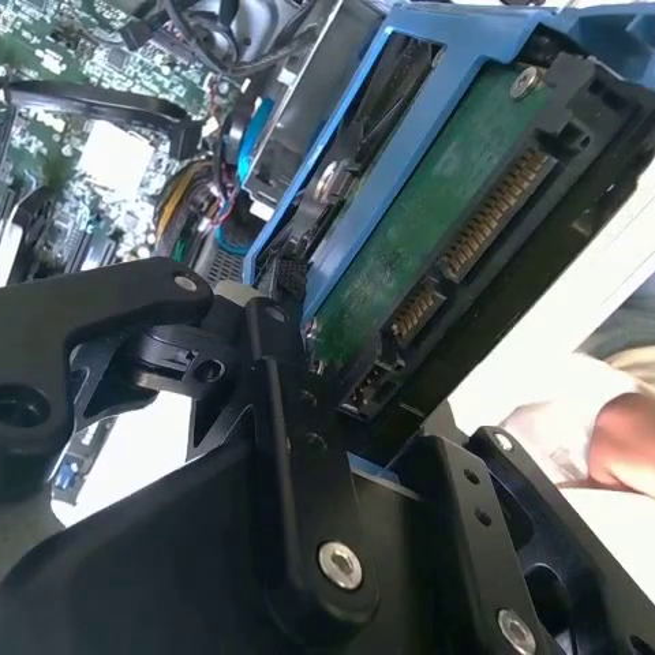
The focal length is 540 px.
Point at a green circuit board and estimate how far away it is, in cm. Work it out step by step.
Location: (489, 122)
Edge pixels: (323, 363), (509, 93)
Span in the image = sqrt((509 - 323)^2 + (363 - 93)^2) = 328 px
Physical span ≈ 6.4 cm
Depth = focal length * physical span / span in the image = 540 * 6.4 / 328 = 10.5 cm
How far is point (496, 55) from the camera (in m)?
0.100
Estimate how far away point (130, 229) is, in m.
0.432
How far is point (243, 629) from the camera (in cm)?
5.9
